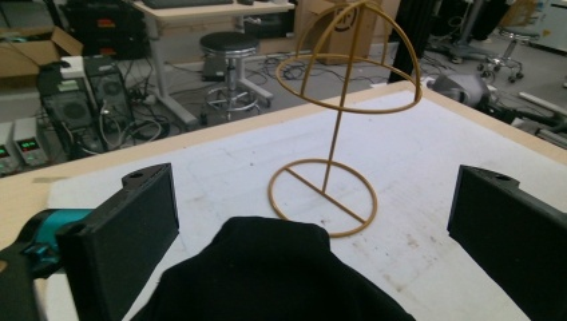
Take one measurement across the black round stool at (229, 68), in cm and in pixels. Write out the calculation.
Physical size: about 43.1 cm
Opposite edges: (229, 32), (231, 111)
Size in the image = sqrt((231 - 229)^2 + (111 - 32)^2) = 79 px
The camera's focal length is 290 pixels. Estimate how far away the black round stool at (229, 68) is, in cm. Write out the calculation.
Distance from the camera = focal length * physical size / size in the image = 290 * 43.1 / 79 = 158.2 cm
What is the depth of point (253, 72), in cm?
245.0
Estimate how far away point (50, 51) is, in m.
1.926
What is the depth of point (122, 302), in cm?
6.6
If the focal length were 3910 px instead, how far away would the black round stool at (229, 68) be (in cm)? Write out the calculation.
Distance from the camera = focal length * physical size / size in the image = 3910 * 43.1 / 79 = 2133.2 cm
